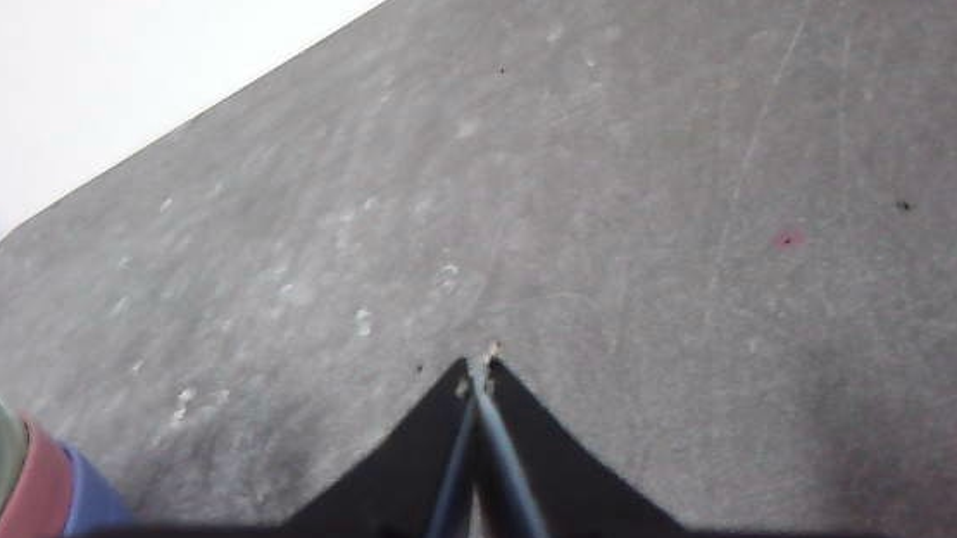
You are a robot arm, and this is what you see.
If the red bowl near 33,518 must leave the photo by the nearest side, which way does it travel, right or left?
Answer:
left
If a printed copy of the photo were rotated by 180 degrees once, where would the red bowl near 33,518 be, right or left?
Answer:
right
